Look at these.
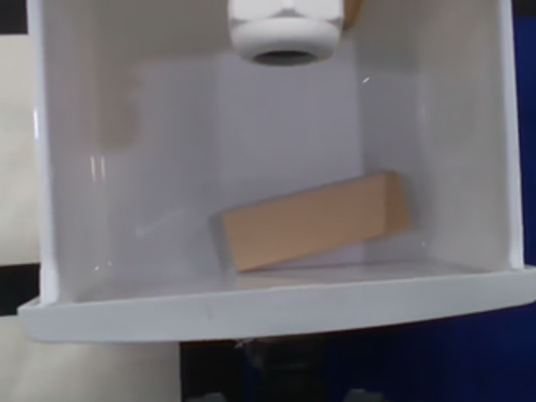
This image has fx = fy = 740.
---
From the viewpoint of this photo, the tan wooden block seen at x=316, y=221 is 31.7 centimetres away.
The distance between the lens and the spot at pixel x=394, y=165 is 33.2 centimetres.
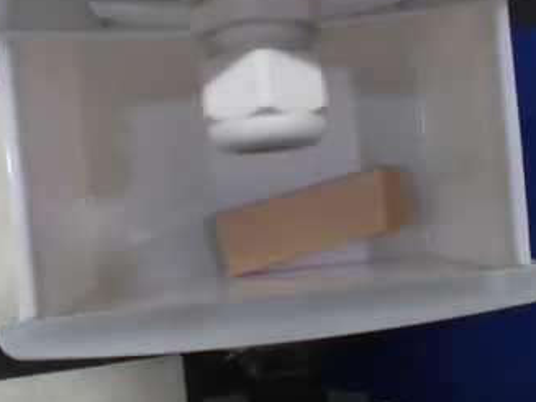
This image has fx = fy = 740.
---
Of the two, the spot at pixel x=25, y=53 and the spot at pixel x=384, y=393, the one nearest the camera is the spot at pixel x=25, y=53.
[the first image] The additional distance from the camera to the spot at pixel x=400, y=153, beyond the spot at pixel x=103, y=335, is 9.6 centimetres.
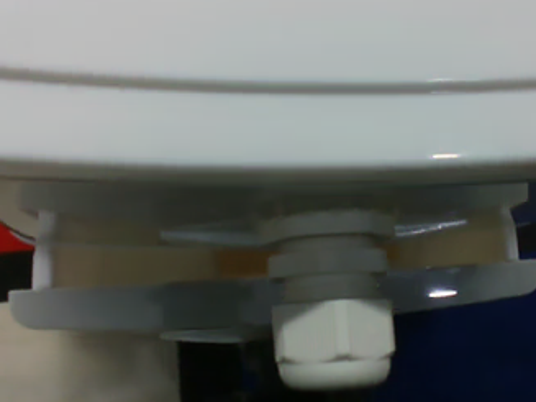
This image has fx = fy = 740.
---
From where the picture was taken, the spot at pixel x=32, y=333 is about 30.8 centimetres away.
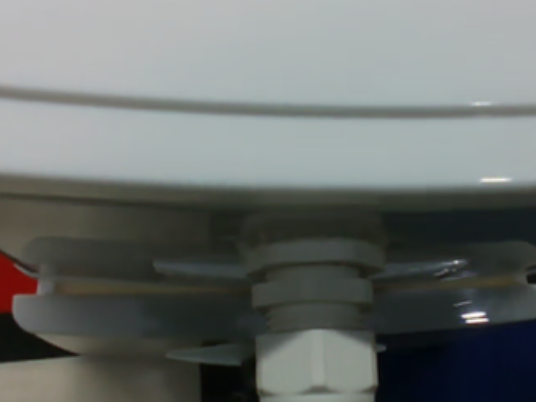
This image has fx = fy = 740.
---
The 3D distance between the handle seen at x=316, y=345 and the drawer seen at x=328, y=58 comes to 4.6 centimetres.
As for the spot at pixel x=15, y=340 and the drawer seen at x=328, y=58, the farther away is the spot at pixel x=15, y=340.
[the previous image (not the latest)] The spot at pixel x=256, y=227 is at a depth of 18.6 centimetres.
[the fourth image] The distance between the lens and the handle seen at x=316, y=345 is 11.9 centimetres.
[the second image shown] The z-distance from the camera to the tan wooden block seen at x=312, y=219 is 28.2 centimetres.
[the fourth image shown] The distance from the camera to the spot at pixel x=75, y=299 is 17.6 centimetres.
